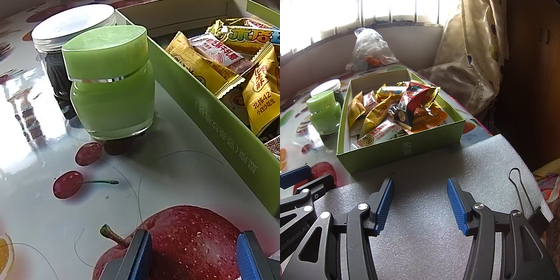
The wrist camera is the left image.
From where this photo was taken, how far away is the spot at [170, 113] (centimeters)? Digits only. 18.6
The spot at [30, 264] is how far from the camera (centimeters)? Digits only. 12.4
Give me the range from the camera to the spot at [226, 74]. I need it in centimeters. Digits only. 16.6
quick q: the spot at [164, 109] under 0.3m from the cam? yes
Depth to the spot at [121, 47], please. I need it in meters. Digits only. 0.133
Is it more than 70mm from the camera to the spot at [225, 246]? yes
